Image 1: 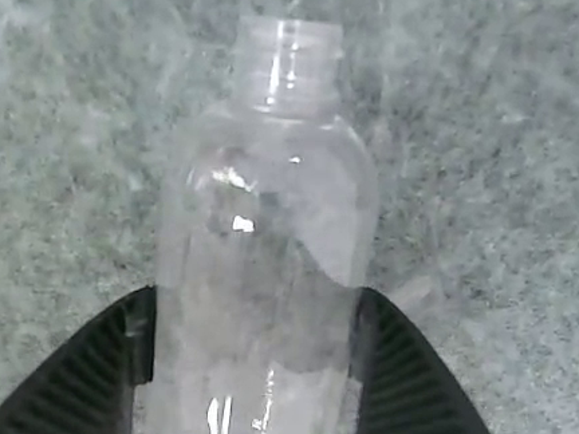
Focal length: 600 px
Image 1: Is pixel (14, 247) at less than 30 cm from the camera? Yes.
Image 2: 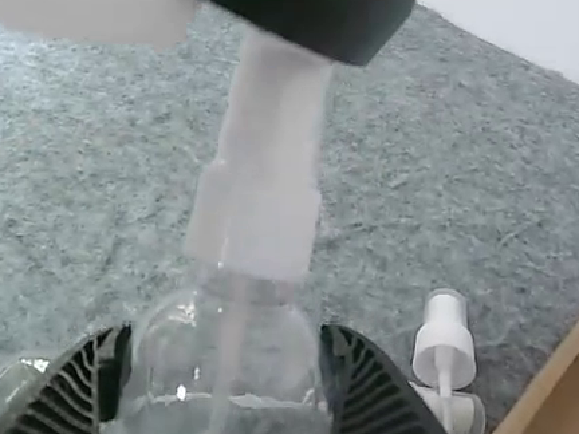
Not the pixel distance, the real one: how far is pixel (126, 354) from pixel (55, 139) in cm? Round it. 26
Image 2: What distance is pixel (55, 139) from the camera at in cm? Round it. 34
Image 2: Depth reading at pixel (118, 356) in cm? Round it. 11
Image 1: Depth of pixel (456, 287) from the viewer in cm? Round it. 15
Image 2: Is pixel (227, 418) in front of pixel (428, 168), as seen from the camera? Yes.
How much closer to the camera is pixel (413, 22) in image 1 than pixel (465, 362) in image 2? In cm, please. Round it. 15
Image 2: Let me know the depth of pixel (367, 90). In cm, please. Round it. 45
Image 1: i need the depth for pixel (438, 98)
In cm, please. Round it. 13
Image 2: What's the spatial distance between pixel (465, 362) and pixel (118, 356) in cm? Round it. 20
